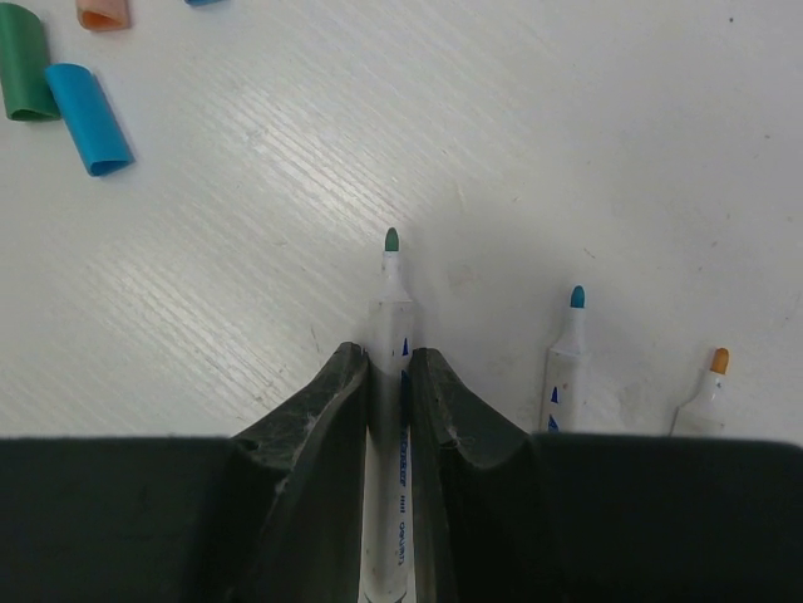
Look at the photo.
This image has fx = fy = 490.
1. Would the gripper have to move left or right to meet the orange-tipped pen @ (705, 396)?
From what I can see, right.
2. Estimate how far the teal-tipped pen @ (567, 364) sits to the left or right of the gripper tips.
Something like 0.053 metres to the right.
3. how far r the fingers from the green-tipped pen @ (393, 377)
Looks like 0.013 metres.
